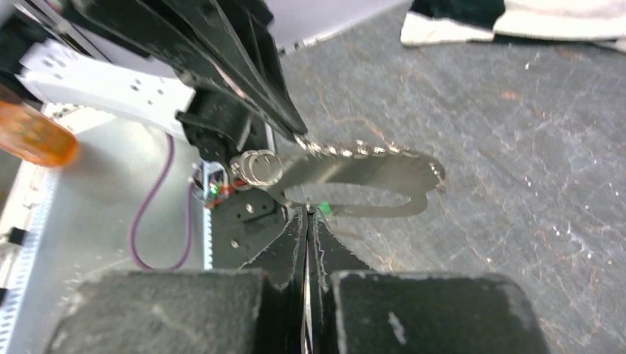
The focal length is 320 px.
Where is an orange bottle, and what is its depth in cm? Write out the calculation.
Position in the image: (35, 139)
Edges: (23, 159), (43, 115)
Size in pixels = sqrt((43 - 23)**2 + (159 - 115)**2) = 48 px
Real size ~ 9.5 cm
Depth = focal length * real size / size in pixels = 320 * 9.5 / 48 = 63.3 cm
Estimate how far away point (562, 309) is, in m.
0.30
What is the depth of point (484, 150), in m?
0.40
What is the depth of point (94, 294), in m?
0.03
